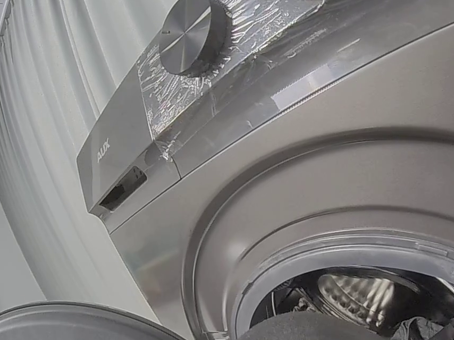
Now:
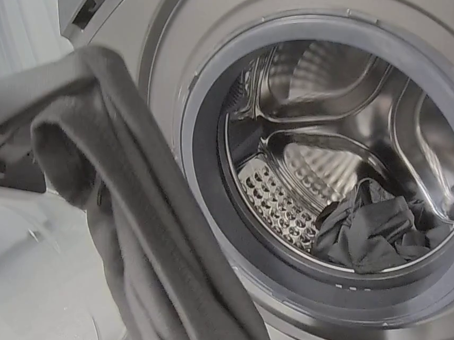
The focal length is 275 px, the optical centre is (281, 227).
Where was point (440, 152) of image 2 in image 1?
out of view
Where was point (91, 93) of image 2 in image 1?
moved
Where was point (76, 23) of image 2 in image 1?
[105, 204]
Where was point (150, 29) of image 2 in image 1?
[191, 233]
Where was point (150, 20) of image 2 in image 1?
[189, 226]
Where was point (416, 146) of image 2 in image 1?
hidden
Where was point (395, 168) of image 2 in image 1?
[435, 289]
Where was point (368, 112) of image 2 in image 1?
hidden
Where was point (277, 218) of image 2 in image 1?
out of view
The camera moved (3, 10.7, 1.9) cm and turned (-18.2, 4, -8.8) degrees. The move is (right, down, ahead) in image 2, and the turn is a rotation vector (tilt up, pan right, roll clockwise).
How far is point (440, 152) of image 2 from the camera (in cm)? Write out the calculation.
Same point in image 1: out of view, so can't triangulate
Estimated depth ≈ 41.9 cm
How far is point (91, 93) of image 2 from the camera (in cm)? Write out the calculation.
Same point in image 1: it moved, so can't triangulate
Estimated depth ≈ 8.9 cm
